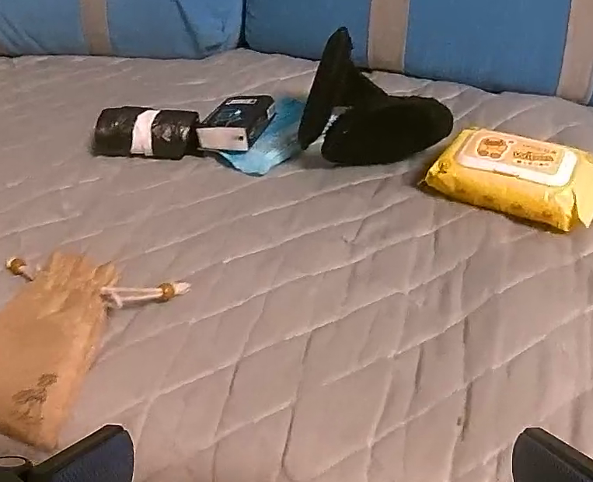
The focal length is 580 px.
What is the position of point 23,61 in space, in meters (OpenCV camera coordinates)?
(-0.403, -0.271, 0.766)

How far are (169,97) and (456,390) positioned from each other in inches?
18.12

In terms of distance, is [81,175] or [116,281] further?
[81,175]

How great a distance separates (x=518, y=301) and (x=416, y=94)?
32.7 centimetres

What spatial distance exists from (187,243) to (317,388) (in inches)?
6.55

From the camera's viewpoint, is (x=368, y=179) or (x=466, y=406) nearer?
(x=466, y=406)

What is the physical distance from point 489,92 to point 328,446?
45.8 centimetres

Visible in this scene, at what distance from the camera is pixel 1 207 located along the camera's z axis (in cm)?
48.0

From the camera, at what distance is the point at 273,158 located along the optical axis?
513mm

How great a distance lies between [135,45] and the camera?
2.375ft

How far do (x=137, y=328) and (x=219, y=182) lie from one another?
177mm

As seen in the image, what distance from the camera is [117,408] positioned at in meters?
0.321

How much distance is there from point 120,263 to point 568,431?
1.065 ft

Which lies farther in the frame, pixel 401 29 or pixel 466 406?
pixel 401 29

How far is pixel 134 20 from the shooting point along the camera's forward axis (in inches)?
27.48

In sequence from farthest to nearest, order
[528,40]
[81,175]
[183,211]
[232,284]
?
[528,40] > [81,175] > [183,211] > [232,284]

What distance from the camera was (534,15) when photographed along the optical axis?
56.0 cm

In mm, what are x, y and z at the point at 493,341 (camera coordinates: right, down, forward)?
(122, 61, 343)

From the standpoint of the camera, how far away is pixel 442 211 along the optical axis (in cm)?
45.6

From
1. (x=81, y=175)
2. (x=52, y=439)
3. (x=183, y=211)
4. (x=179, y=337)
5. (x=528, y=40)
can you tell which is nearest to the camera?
(x=52, y=439)

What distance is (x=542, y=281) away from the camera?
38.3 centimetres

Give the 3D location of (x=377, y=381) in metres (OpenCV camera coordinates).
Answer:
(0.047, 0.081, 0.328)

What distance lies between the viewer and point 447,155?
0.467 m
